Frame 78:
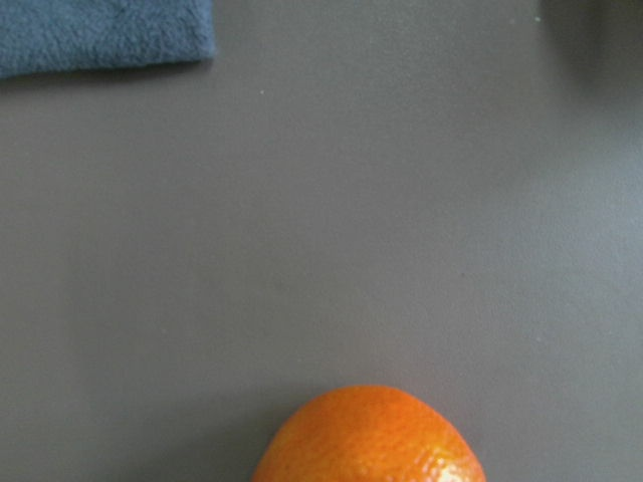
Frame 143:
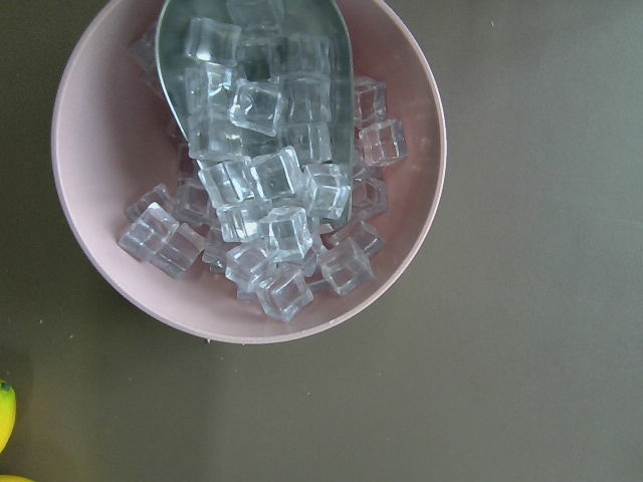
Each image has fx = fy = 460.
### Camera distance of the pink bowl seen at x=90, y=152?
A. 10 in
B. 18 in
A

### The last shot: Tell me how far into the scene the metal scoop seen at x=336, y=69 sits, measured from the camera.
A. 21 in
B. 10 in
B

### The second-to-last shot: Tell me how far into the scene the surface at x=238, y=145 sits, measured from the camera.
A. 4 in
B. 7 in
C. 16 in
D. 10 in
B

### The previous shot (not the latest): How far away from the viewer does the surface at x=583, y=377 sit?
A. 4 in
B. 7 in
B

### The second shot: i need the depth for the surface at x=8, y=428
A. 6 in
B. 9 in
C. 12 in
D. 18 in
C

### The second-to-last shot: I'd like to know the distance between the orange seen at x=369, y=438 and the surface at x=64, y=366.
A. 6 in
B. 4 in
B

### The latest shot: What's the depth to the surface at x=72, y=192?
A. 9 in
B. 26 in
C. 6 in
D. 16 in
A

